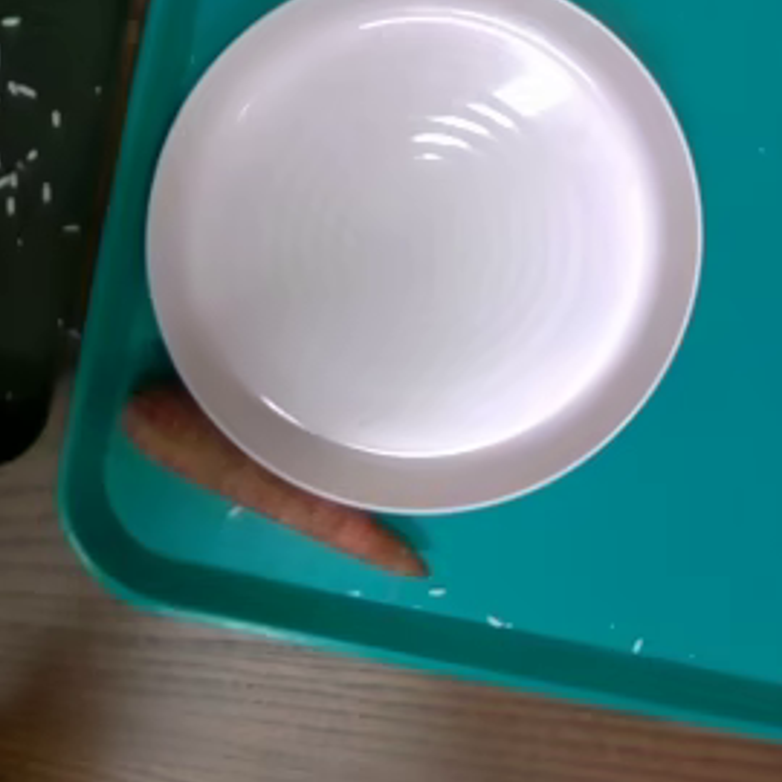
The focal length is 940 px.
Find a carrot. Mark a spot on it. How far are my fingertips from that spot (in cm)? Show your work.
Where the fingertips would meet: pixel (352, 599), depth ≈ 9.5 cm
Carrot: pixel (169, 427), depth ≈ 32.3 cm
Ahead = object depth - fingertip depth = 32.3 - 9.5 = 22.8 cm
Right of the fingertips ≈ -6.5 cm
Down from the fingertips ≈ 2.1 cm
Distance = √(ahead² + right² + down²) = √(22.8² + (-6.5)² + 2.1²) = 23.8 cm
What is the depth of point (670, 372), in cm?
34.9
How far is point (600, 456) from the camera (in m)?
0.354
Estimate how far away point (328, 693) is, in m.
0.369
